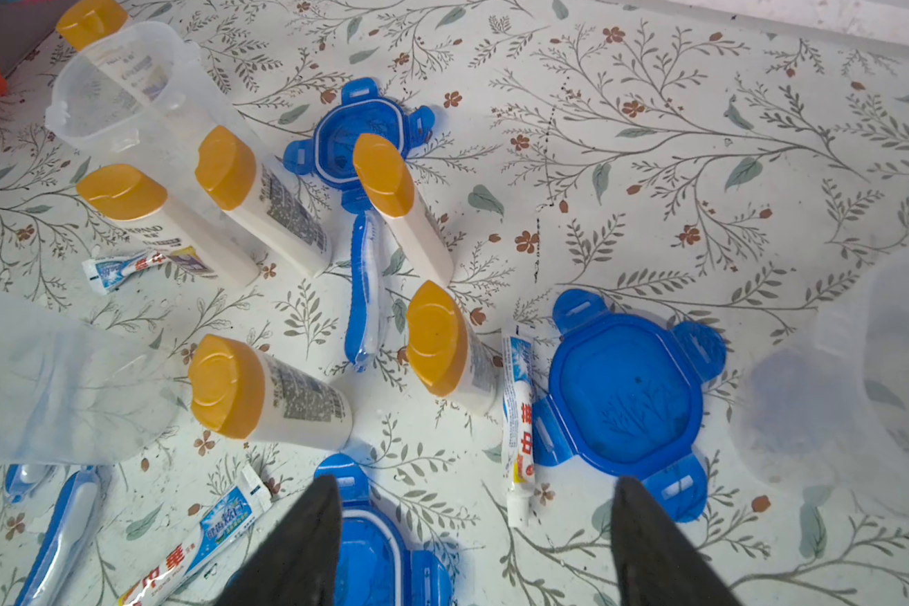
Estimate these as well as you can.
Prompt: Next: overall length of the white bottle at pixel [118, 190].
(A) 1 inch (B) 2 inches (C) 10 inches (D) 5 inches
Response: D

